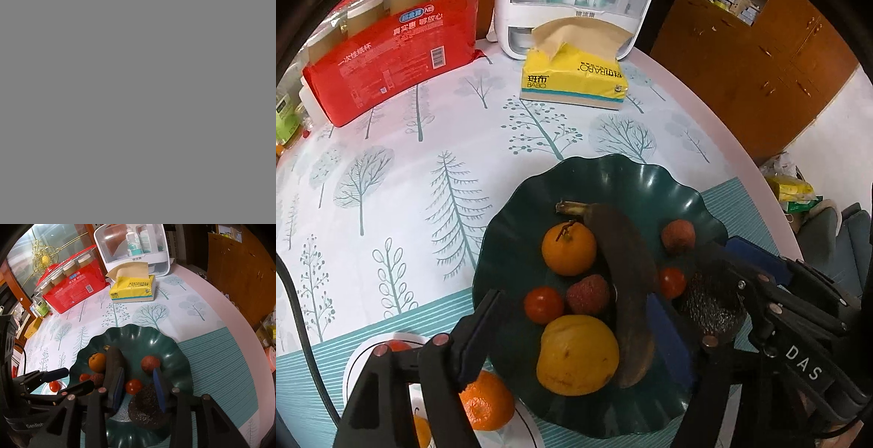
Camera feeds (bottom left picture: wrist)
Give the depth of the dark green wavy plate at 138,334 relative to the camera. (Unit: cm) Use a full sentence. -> The camera sees the dark green wavy plate at 138,334 at a depth of 21cm.
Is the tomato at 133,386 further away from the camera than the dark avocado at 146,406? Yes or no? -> Yes.
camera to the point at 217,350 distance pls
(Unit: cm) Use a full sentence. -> The estimated depth of the point at 217,350 from the camera is 17cm.
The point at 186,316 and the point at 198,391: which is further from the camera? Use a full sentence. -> Out of the point at 186,316 and the point at 198,391, the one further from the camera is the point at 186,316.
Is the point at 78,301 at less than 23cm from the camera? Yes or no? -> No.
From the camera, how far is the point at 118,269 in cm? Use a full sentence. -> The point at 118,269 lies at roughly 24cm from the camera.
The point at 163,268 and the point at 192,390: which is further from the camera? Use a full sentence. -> Of the point at 163,268 and the point at 192,390, the more remote from the camera is the point at 163,268.
